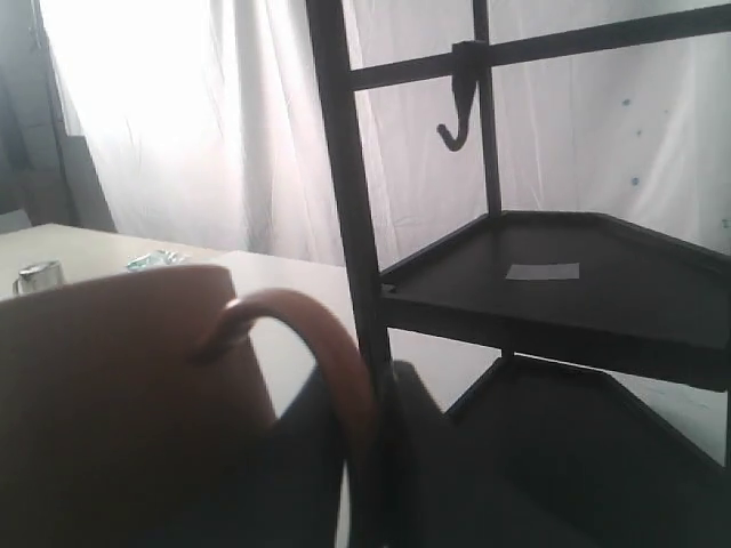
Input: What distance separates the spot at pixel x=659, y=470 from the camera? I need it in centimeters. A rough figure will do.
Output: about 44 centimeters
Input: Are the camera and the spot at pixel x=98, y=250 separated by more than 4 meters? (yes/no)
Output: no
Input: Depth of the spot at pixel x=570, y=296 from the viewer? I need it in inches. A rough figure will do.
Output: about 14 inches
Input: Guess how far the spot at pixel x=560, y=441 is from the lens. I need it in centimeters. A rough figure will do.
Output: about 50 centimeters
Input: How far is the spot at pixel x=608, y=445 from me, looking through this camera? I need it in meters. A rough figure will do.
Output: about 0.48 meters
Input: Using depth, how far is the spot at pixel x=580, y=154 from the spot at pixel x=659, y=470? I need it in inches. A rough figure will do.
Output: about 18 inches
